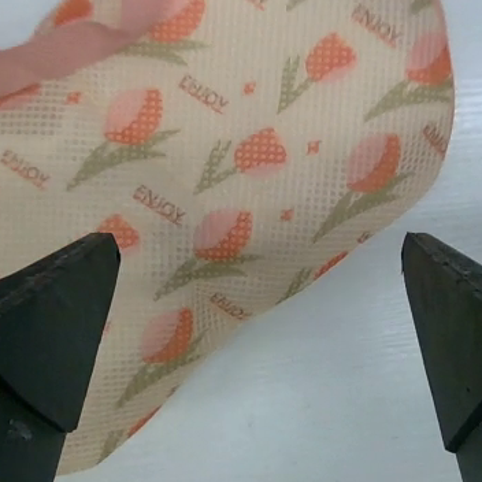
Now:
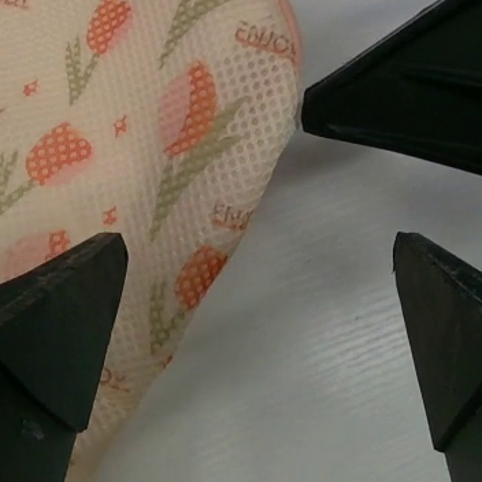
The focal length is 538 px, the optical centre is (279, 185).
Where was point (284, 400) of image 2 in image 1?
out of view
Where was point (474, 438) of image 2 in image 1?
on the gripper
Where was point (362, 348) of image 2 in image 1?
out of view
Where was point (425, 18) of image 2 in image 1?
moved
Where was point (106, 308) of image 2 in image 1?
on the gripper
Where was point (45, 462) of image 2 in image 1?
on the gripper
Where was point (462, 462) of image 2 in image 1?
on the gripper
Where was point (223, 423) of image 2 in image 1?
out of view
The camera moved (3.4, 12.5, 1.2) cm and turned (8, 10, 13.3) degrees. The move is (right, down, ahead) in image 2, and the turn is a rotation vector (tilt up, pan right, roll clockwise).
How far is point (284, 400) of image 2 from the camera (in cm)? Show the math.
Match in image 1: out of view, so can't triangulate
Depth by eye: about 24.1 cm
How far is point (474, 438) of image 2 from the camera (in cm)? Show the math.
Match in image 1: it moves with the camera, so can't triangulate
Depth by eye: about 9.4 cm
